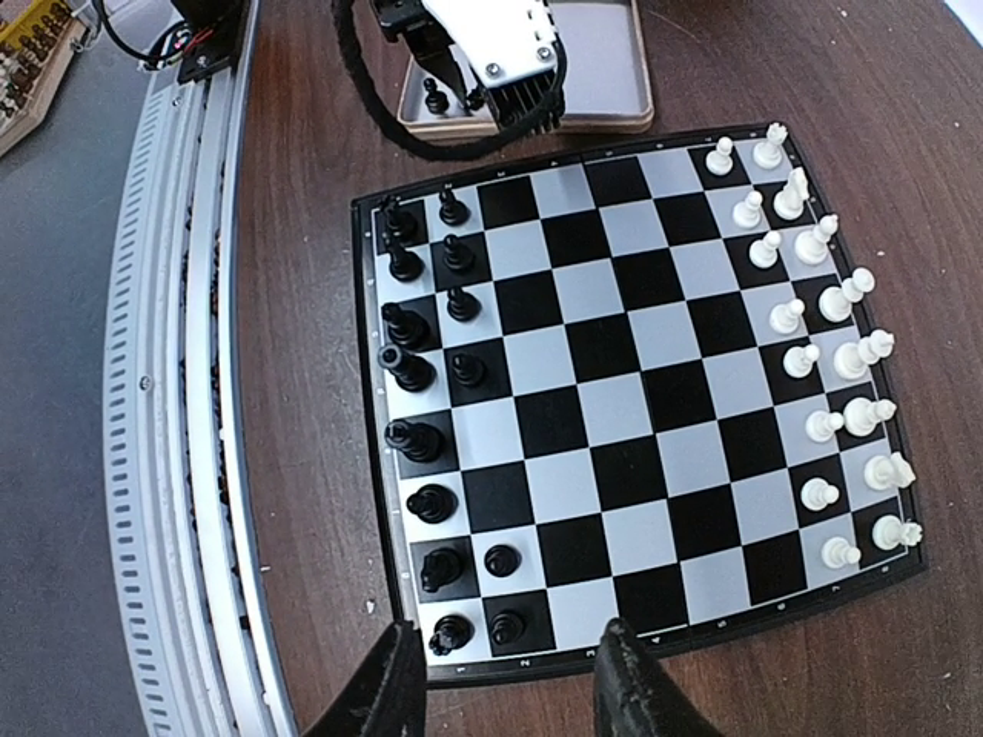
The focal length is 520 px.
In which direction and by how much should the end effector translate sideways to align with the metal rail? Report lengths in cm. A rough figure will do. Leave out the unit. Positive means right.
-22
Is 30 cm more than the distance from the fingertips to the board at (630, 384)?
yes
At what distance from the camera does the metal rail appear? Report lengths in cm. A rough figure will do. Leave out the unit.
31
